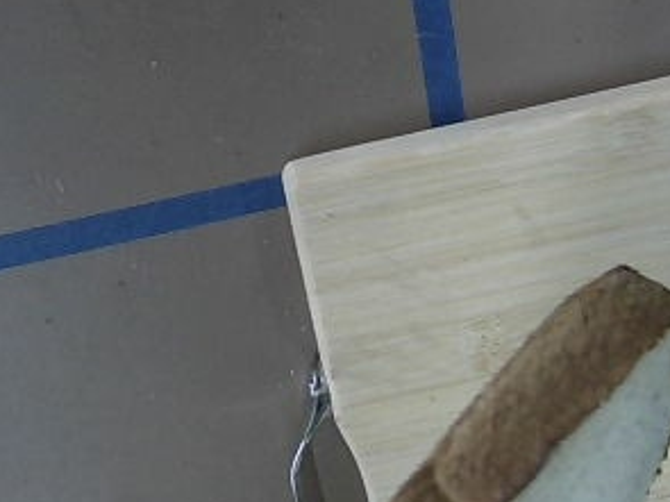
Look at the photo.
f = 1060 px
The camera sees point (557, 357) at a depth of 0.18 m.
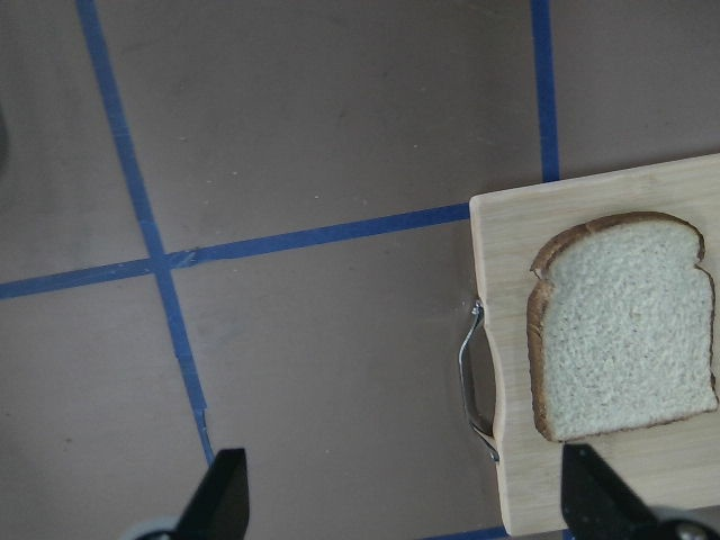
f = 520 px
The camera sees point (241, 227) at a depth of 0.31 m.
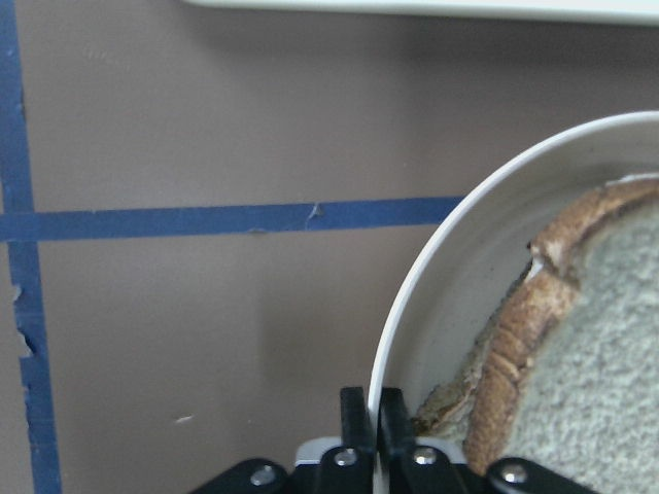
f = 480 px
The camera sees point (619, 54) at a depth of 0.17 m.
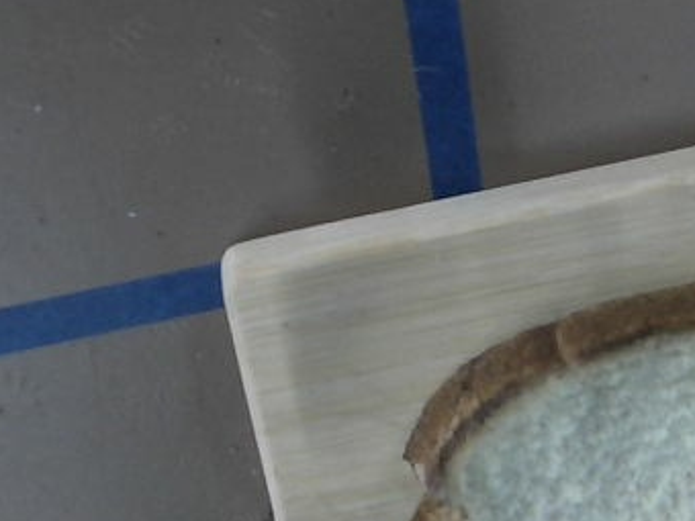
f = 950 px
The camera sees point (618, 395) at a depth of 0.18 m.
